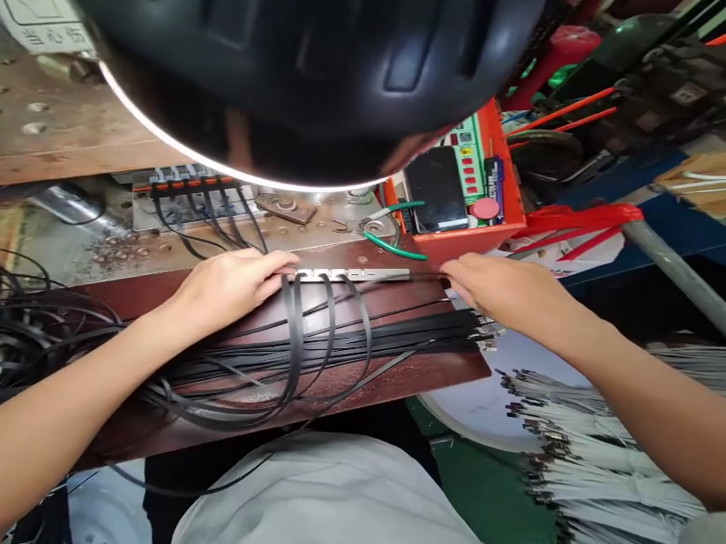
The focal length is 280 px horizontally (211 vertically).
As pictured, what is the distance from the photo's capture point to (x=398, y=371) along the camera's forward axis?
0.952ft

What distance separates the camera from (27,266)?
0.253m

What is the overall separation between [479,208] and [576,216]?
14.1 cm

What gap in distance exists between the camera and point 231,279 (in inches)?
8.01

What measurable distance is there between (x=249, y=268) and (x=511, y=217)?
1.399ft

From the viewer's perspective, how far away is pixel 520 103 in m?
1.564

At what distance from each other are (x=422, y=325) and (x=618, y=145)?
657 mm

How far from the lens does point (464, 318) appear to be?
328mm

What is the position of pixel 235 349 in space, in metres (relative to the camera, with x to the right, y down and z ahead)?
(-0.132, 0.106, 0.268)

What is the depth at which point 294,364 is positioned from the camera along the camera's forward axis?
196mm

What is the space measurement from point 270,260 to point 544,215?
468 millimetres

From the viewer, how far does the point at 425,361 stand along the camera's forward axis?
0.987ft

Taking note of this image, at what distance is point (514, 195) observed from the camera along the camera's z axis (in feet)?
1.502

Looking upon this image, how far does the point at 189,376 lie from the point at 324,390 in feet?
0.431

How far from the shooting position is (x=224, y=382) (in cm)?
25.3

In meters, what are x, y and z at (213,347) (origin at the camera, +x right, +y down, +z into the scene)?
(-0.154, 0.103, 0.263)

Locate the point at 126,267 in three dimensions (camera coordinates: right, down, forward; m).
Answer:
(-0.279, -0.007, 0.286)

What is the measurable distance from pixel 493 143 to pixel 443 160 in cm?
9.6
